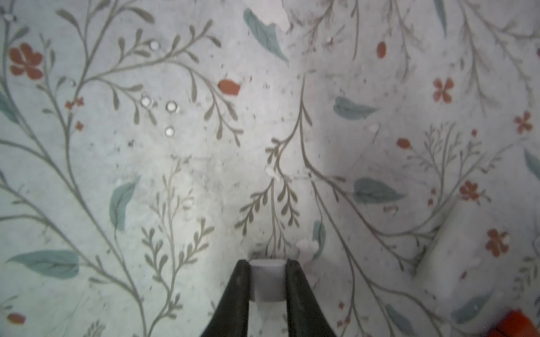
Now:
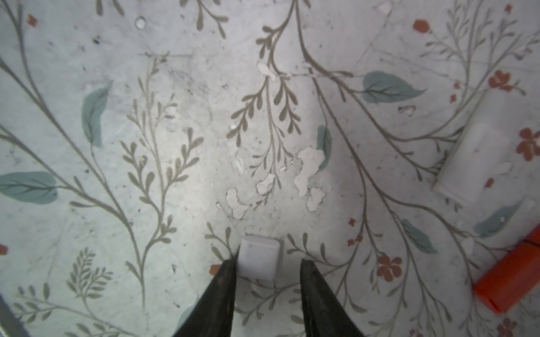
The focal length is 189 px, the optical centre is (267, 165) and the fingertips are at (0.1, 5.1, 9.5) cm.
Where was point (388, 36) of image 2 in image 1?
[376, 150]
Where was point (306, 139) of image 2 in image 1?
[303, 231]
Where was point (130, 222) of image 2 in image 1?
[142, 298]
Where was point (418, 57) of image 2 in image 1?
[401, 167]
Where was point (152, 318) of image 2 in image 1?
out of view
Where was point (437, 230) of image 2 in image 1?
[418, 315]
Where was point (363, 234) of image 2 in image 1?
[351, 317]
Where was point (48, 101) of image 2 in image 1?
[83, 191]
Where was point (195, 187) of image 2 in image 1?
[203, 269]
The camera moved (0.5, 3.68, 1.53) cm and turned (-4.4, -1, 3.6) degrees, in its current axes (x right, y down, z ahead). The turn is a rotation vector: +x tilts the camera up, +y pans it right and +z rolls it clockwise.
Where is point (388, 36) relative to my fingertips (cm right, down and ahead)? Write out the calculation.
Match in image 1: (376, 150)
Lens distortion: small
Without the rotation = (376, 150) rotated by (4.4, 1, -3.6) degrees = (380, 128)
Shift in y = 128 − 36 = 92 px
Pixels from centre = 128 − 165 = -37 px
Depth = (focal length × move down − pixels from centre × move ahead) / shift = (189 × 3.68 − (-37) × 1.53) / 92 = (695.52 − (-56.61)) / 92 = 752.13 / 92 = 8.2 cm
Right of the camera ≈ 5.3 cm
Down from the camera ≈ -5.2 cm
From the fingertips = (right, down, depth) − fingertips = (5.3, -5.2, 8.2) − (0.1, 5.1, 9.5) = (5.2, -10.3, -1.3) cm
Between the fingers? no
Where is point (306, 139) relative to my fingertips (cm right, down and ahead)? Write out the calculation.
Match in image 1: (303, 231)
Lens distortion: small, but non-square pixels can throw off triangulation
Estimated depth ≈ 9.2 cm
Right of the camera = (x − centre x) × depth / focal length = (306 − 267) × 9.2 / 189 = 1.9 cm
Down from the camera = (y − centre y) × depth / focal length = (139 − 165) × 9.2 / 189 = -1.3 cm
From the fingertips = (right, down, depth) − fingertips = (1.9, -1.3, 9.2) − (0.1, 5.1, 9.5) = (1.8, -6.4, -0.3) cm
Between the fingers? no
